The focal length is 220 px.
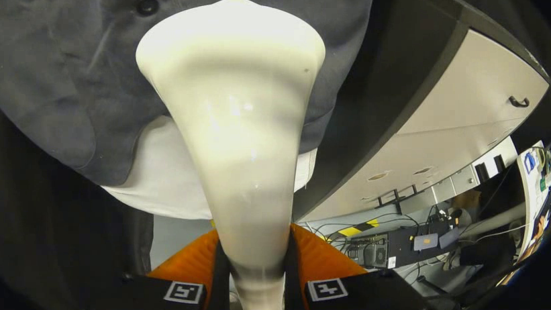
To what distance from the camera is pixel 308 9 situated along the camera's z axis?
0.388 ft

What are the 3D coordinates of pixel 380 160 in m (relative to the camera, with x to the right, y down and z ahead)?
(0.156, 0.012, 0.293)

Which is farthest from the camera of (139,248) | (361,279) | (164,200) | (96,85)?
(139,248)

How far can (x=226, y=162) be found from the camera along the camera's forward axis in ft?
0.348

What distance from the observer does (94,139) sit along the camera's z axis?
0.541ft

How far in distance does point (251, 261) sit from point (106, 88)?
7.25 inches

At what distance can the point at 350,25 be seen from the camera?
0.135m

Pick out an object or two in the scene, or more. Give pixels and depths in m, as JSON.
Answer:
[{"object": "cream steamer", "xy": [233, 112], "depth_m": 0.103}]

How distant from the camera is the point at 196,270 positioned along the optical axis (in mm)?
91

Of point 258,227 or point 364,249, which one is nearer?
point 258,227

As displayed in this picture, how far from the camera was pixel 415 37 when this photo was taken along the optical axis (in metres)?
0.123

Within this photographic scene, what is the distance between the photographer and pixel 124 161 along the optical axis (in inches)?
8.03

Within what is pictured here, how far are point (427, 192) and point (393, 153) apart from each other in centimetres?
108.9

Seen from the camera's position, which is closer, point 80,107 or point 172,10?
point 172,10

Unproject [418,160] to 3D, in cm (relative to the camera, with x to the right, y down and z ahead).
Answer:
(27.0, 2.0, 34.1)

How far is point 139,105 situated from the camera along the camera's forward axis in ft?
0.513

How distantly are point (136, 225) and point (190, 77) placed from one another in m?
1.196

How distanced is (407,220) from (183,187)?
5.353ft
